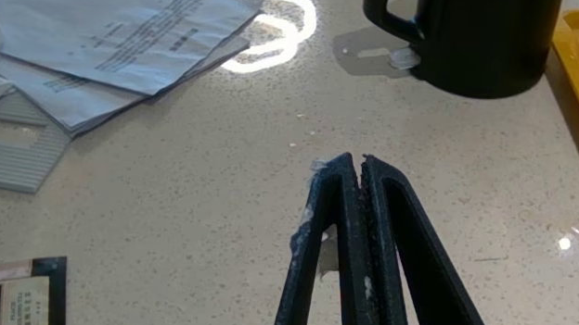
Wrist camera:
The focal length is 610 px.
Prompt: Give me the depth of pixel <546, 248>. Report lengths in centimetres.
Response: Pixel <546, 248> sits about 43.9 centimetres away.

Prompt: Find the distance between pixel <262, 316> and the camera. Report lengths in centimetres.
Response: Depth: 40.7 centimetres.

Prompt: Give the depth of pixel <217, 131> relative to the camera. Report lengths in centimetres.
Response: Around 54.2 centimetres.

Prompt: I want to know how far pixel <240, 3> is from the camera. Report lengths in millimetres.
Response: 699 millimetres.

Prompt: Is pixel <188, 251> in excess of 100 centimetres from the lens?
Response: No

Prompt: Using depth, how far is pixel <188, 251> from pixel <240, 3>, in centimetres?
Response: The distance is about 35.5 centimetres.

